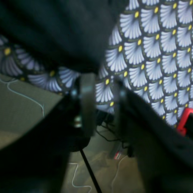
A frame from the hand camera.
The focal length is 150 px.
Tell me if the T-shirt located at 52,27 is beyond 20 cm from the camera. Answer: No.
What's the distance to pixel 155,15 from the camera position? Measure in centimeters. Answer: 16.7 cm.
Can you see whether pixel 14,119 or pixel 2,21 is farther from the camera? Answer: Pixel 14,119.
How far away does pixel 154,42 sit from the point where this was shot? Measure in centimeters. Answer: 17.8 cm.
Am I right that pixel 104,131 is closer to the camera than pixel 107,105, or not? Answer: No.
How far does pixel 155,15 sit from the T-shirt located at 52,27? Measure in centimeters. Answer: 12.2 cm.
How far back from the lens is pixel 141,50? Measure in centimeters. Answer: 17.5 cm.
